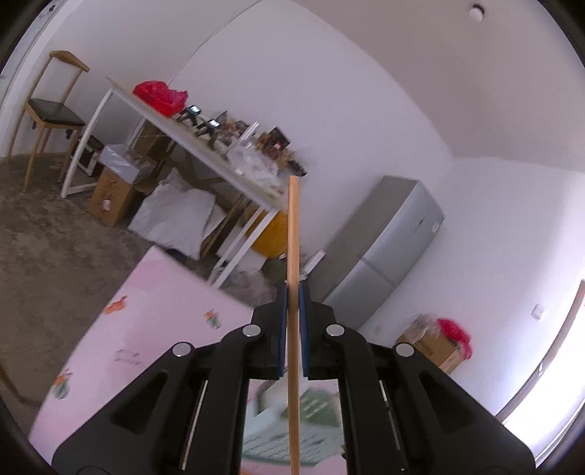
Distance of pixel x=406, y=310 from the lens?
around 5.9 ft
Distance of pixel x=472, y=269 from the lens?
around 4.7 ft
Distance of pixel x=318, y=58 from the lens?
around 6.1 ft
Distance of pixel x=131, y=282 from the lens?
around 1.1 ft
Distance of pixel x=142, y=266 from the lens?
around 1.3 ft
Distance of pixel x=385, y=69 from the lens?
around 6.3 ft
